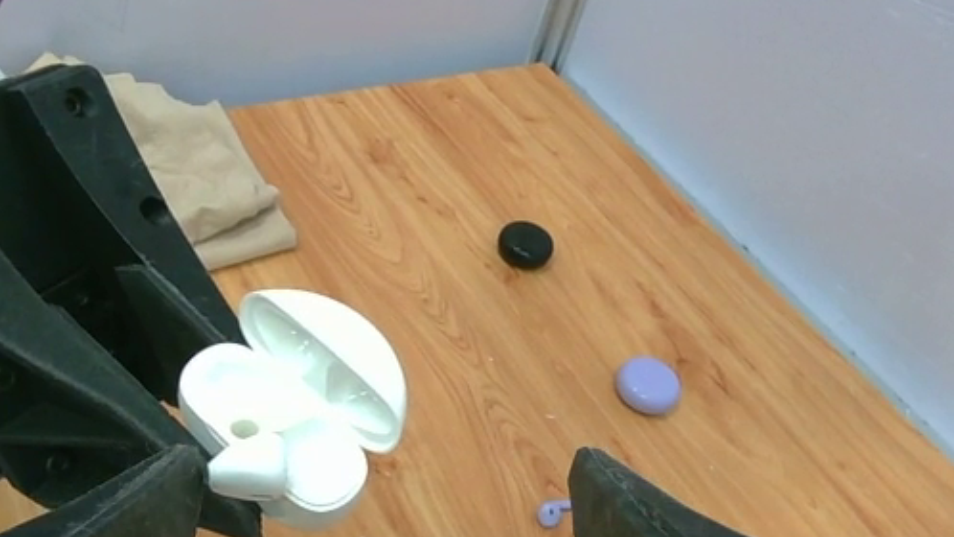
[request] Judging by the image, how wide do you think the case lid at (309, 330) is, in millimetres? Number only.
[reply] 20
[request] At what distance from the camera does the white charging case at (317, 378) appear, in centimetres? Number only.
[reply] 16.8
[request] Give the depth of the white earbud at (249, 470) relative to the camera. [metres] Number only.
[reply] 0.158
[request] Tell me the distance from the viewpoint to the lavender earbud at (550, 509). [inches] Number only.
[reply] 19.6
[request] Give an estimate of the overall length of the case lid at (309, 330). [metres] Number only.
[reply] 0.043
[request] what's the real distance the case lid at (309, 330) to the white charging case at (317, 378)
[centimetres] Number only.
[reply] 1.2
